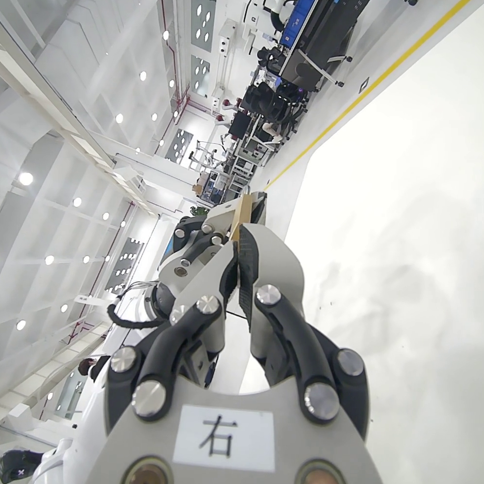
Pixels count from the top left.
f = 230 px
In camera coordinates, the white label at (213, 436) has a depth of 5.6 cm.
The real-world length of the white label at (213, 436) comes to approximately 2.5 cm.
